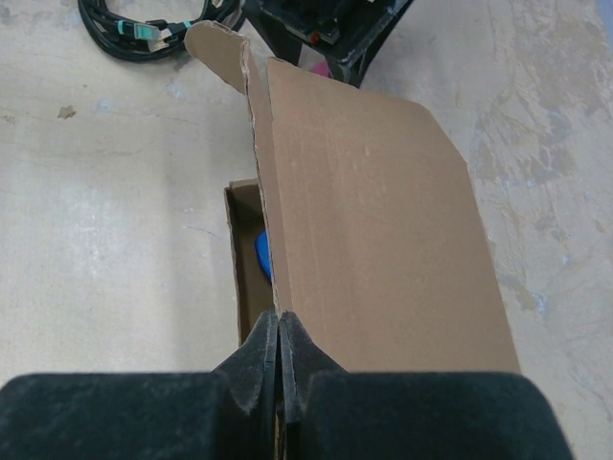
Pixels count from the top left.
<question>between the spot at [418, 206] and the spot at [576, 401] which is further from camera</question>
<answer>The more distant is the spot at [576, 401].</answer>
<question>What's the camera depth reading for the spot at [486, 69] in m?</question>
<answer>Its depth is about 0.430 meters.</answer>
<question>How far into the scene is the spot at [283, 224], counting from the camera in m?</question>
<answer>About 0.198 meters from the camera.</answer>
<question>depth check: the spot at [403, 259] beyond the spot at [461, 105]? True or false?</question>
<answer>False.</answer>
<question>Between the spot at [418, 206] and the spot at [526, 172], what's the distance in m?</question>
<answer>Somewhere around 0.192 meters.</answer>
